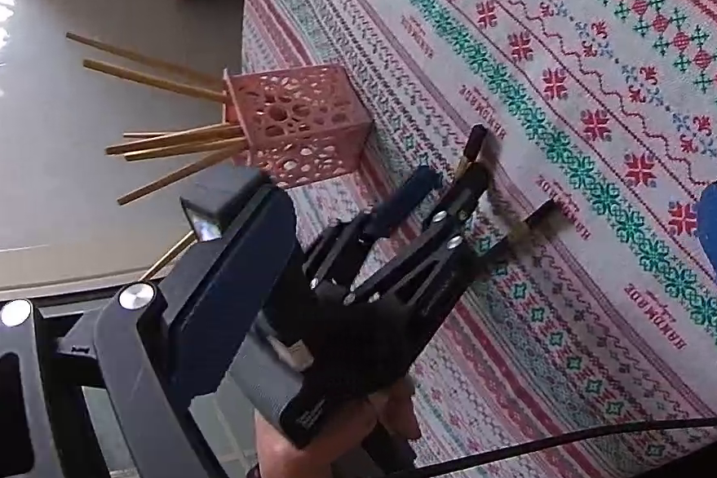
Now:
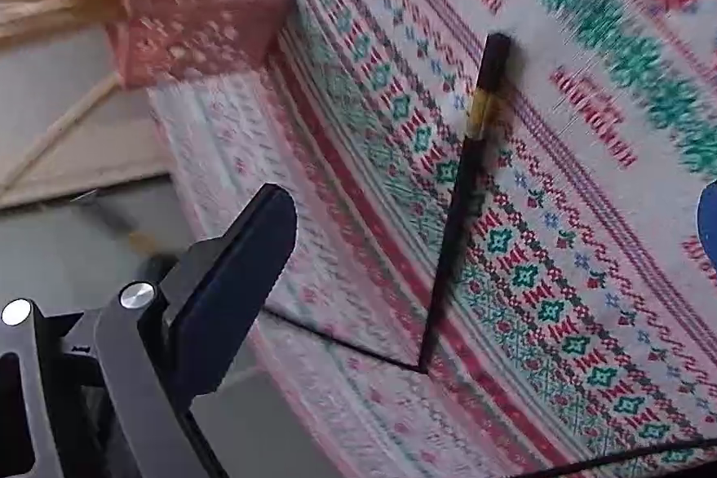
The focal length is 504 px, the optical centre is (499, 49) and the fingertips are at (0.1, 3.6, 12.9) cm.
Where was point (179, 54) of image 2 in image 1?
[290, 167]
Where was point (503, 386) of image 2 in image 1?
[536, 398]
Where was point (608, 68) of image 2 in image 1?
[567, 176]
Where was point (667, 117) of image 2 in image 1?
[604, 207]
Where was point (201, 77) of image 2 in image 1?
[309, 182]
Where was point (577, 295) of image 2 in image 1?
[569, 326]
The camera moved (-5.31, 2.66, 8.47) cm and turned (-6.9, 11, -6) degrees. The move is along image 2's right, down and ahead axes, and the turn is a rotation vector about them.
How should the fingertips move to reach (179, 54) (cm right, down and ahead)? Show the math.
Same point in image 1: (290, 167)
Lens distortion: too large to triangulate
Depth by eye ≈ 23.7 cm
Right of the camera ≈ -17.6 cm
Down from the camera ≈ 0.2 cm
Offset = (right, down, depth) - fingertips = (-17.6, 0.2, 23.7) - (0.1, 3.6, 12.9) = (-17.7, -3.4, 10.8) cm
Between the fingers? no
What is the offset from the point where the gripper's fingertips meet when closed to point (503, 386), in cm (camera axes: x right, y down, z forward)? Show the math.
Same point in image 1: (536, 398)
Lens distortion: large, but it mostly cancels out here
With the camera's turn undone = (536, 398) rotated by (6.9, -11, 6) degrees = (408, 315)
Parallax in x = 408 - 503 = -95 px
Pixels from centre = 408 - 499 = -91 px
Depth = (focal length · move right - pixels from centre · move ahead) / parallax = (504 · (-5.31) - (-91) · 8.47) / (-95) = (-2676.24 - (-770.77)) / (-95) = -1905.47 / (-95) = 20.1 cm
Right of the camera ≈ 0.2 cm
Down from the camera ≈ 16.0 cm
Offset = (right, down, depth) - fingertips = (0.2, 16.0, 20.1) - (0.1, 3.6, 12.9) = (0.1, 12.4, 7.2) cm
Between the fingers? no
